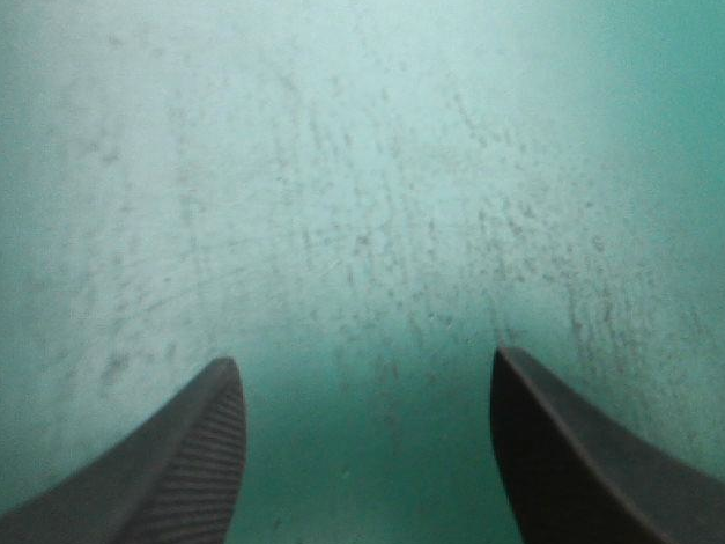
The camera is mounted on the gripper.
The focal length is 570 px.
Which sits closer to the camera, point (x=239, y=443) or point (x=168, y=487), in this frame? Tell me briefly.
Looking at point (x=239, y=443) and point (x=168, y=487), the camera sits closer to point (x=168, y=487).

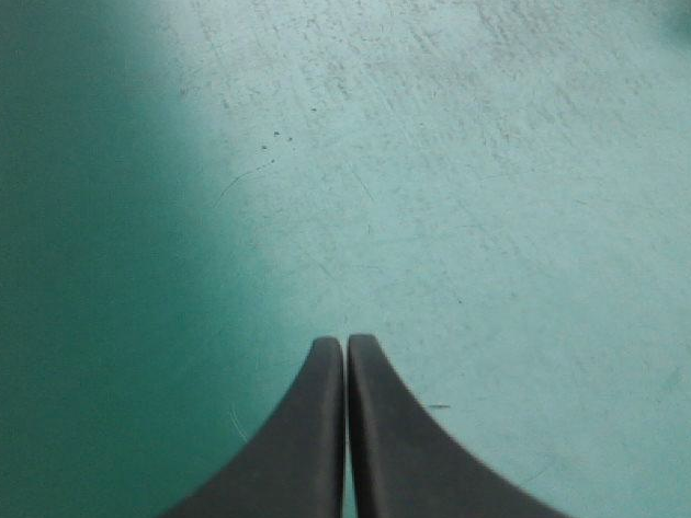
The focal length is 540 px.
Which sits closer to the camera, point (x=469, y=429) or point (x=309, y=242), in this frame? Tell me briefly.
Looking at point (x=469, y=429) and point (x=309, y=242), the camera sits closer to point (x=469, y=429).

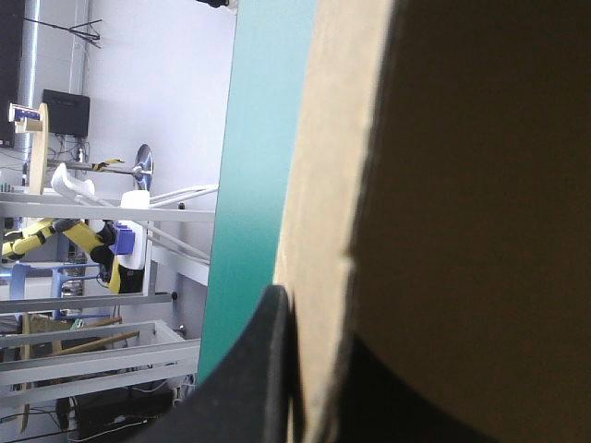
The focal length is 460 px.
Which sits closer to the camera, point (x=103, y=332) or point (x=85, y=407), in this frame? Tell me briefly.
Looking at point (x=103, y=332) and point (x=85, y=407), the camera sits closer to point (x=85, y=407).

